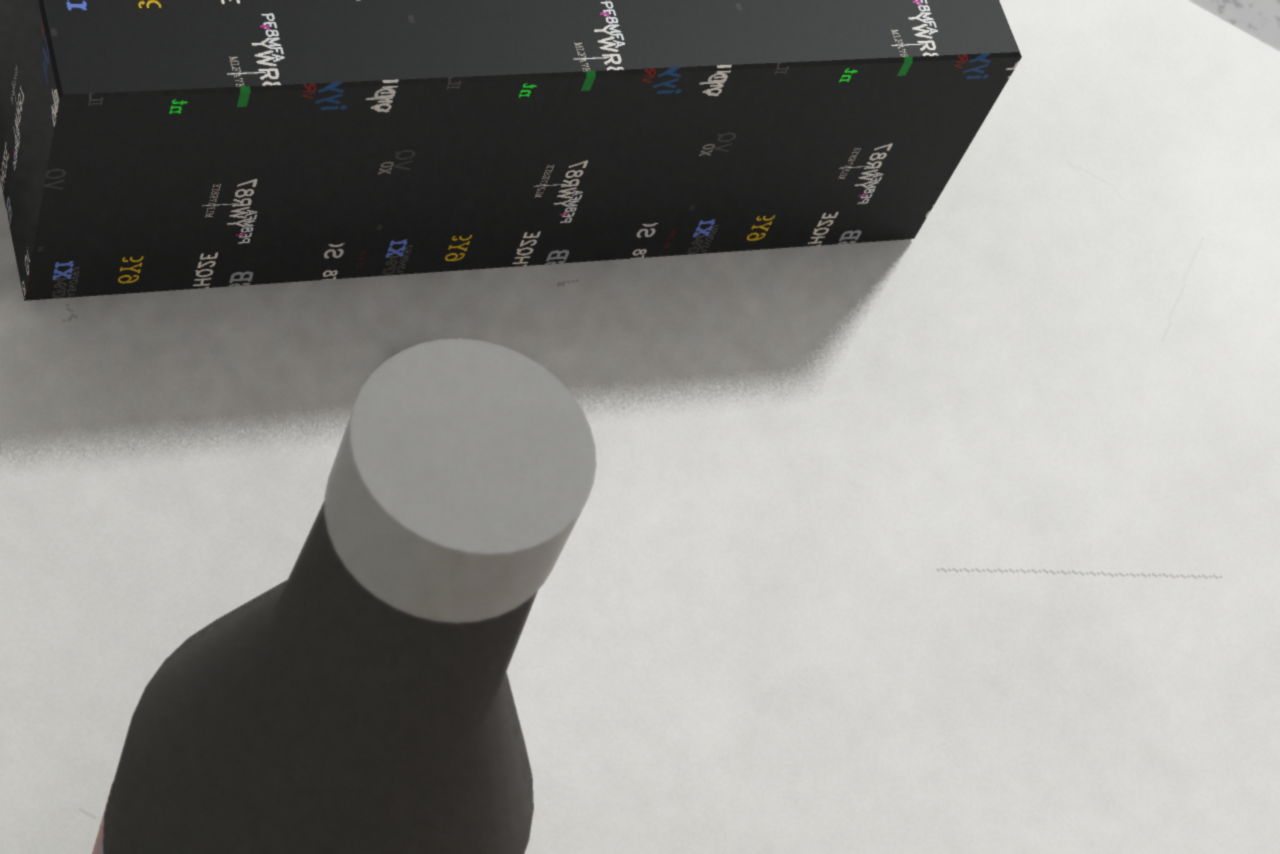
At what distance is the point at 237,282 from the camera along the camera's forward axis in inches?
25.02

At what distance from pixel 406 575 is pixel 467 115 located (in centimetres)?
26.6

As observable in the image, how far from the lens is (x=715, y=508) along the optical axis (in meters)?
0.64

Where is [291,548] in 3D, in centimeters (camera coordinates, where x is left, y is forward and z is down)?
(7.1, 60.7, 2.5)

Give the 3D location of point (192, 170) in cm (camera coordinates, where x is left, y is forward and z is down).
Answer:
(9.0, 59.6, -5.1)

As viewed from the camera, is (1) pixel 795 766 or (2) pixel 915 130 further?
(2) pixel 915 130

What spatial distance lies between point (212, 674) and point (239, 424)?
0.22m

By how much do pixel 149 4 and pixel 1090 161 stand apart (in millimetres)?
251

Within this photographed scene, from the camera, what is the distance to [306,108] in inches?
23.15

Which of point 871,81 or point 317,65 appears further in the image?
point 871,81

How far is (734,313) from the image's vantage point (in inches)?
26.39

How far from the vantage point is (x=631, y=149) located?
63.1 centimetres

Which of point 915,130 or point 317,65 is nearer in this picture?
point 317,65

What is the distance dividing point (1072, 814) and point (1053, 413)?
0.10 meters

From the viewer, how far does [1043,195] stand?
28.14 inches

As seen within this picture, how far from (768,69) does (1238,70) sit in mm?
186

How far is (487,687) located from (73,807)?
206mm

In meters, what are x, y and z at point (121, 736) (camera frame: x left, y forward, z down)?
(0.100, 0.575, 0.060)

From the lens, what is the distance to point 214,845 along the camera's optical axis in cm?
40.4

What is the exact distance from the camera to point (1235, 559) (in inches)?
26.44

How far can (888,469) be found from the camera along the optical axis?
0.66m
